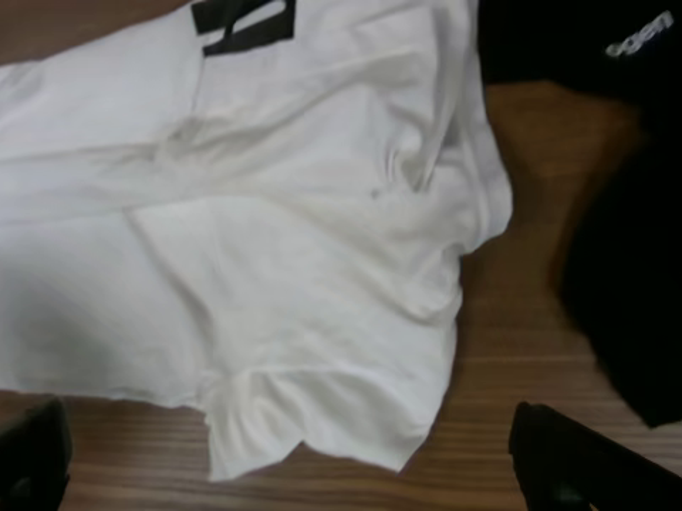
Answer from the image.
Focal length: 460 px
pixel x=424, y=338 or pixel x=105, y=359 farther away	Pixel x=105, y=359.
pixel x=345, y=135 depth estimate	326 mm.
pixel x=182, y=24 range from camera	335 mm.
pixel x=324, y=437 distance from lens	371 mm.
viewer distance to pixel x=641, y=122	290 mm.
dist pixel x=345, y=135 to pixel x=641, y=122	180 mm.
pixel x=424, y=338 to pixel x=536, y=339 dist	74 mm.
